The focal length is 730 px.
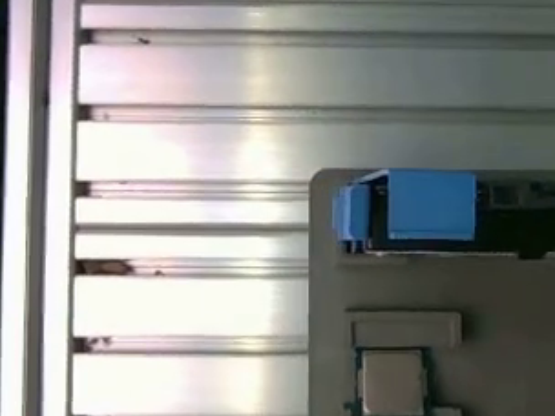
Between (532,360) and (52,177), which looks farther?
(52,177)

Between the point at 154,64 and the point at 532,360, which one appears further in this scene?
the point at 154,64

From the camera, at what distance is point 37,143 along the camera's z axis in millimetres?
397

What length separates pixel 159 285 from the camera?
385 mm

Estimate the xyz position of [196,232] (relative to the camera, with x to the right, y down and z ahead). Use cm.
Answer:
(-4.1, 1.3, 38.4)

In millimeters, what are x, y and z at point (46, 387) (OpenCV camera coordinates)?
(-116, 92, 387)

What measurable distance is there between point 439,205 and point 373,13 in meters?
0.195

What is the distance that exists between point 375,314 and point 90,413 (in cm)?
15.6

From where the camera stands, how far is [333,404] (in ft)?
1.189

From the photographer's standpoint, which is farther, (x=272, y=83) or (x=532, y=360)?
(x=272, y=83)

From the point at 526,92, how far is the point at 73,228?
0.809 ft

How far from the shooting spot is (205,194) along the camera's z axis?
0.384 m

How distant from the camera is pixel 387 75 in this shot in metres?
0.376

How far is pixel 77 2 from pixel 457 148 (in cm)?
21.4

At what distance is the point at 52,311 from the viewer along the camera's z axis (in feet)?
1.275

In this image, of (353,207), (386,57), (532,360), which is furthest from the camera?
(386,57)

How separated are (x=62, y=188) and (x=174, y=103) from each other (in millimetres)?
72

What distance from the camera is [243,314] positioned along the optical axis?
379mm

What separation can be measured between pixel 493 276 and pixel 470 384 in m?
0.055

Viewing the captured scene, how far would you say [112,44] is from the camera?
1.290ft

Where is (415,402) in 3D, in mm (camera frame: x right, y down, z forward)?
(67, 95, 348)

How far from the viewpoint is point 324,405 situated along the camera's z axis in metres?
0.363

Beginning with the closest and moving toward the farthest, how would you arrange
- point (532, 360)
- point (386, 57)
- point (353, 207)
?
point (353, 207)
point (532, 360)
point (386, 57)
